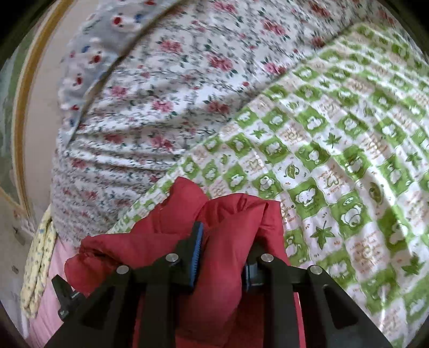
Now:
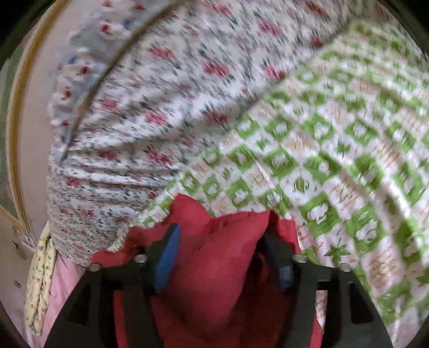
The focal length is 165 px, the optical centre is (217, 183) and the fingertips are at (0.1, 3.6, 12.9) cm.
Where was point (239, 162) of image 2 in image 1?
[236, 148]
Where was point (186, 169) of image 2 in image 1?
[188, 155]
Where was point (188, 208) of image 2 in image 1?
[187, 191]
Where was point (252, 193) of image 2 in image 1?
[247, 178]
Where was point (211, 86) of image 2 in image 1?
[215, 79]
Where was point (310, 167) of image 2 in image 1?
[301, 156]
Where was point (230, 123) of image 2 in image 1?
[231, 113]
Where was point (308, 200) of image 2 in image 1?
[297, 185]
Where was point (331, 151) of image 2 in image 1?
[322, 142]
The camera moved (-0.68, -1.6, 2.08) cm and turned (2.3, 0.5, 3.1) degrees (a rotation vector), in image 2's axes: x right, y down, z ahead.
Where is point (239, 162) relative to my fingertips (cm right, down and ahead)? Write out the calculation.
In image 1: (236, 148)
Lens distortion: small
With the camera's turn undone = (236, 148) rotated by (-2.3, -0.5, -3.1) degrees = (233, 154)
Shift in y = 154 − 162 = -8 px, too small to triangulate
Depth by eye ≈ 26.9 cm
Right of the camera = (x − centre x) × depth / focal length = (239 − 217) × 26.9 / 165 = 3.6 cm
Down from the camera = (y − centre y) × depth / focal length = (162 − 183) × 26.9 / 165 = -3.4 cm
Offset = (right, down, depth) − fingertips = (3.6, -3.4, 26.9) − (0.1, 3.6, 12.9) = (3.5, -7.0, 14.0) cm
Would closing now pinch that exact spot? no
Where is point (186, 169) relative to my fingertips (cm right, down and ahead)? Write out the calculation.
In image 1: (188, 155)
Lens distortion: small
With the camera's turn undone = (188, 155) rotated by (-2.3, -0.5, -3.1) degrees = (185, 163)
Shift in y = 163 − 169 = -6 px, too small to triangulate
Depth by eye ≈ 33.9 cm
Right of the camera = (x − centre x) × depth / focal length = (186 − 217) × 33.9 / 165 = -6.4 cm
Down from the camera = (y − centre y) × depth / focal length = (169 − 183) × 33.9 / 165 = -2.9 cm
Offset = (right, down, depth) − fingertips = (-6.4, -2.9, 33.9) − (0.1, 3.6, 12.9) = (-6.5, -6.5, 21.0) cm
Would closing now pinch that exact spot? no
